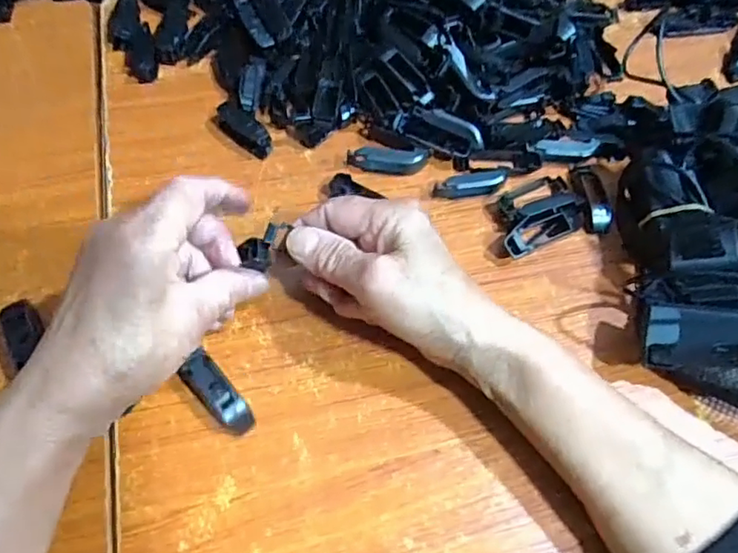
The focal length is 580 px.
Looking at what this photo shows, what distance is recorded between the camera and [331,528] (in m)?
0.298

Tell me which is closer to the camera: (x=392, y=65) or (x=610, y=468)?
(x=610, y=468)

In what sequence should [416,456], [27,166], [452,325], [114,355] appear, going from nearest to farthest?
[114,355]
[452,325]
[416,456]
[27,166]

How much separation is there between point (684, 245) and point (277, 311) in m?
0.245

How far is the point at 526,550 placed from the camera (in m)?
0.301

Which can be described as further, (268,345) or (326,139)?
(326,139)

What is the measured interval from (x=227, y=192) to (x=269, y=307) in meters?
0.080

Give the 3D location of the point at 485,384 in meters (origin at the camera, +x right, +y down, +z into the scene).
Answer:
(0.060, 0.056, 0.300)

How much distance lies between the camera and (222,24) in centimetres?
45.1

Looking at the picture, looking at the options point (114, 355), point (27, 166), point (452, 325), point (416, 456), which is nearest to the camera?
point (114, 355)

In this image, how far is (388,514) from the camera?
303 millimetres

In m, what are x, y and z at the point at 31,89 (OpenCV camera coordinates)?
(-0.256, -0.142, 0.434)

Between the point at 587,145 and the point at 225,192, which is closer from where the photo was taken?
the point at 225,192

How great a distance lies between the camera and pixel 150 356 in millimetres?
267

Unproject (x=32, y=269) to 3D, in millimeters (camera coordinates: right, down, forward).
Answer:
(-212, -4, 361)

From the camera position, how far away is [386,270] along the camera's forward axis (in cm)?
28.5

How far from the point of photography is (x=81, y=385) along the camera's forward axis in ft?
0.831

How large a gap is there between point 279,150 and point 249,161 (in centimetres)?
2.3

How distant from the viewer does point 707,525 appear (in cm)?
26.2

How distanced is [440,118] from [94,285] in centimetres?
25.1

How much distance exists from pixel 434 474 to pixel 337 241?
0.137 metres

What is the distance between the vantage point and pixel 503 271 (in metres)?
0.378

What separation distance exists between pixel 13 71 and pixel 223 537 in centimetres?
38.4
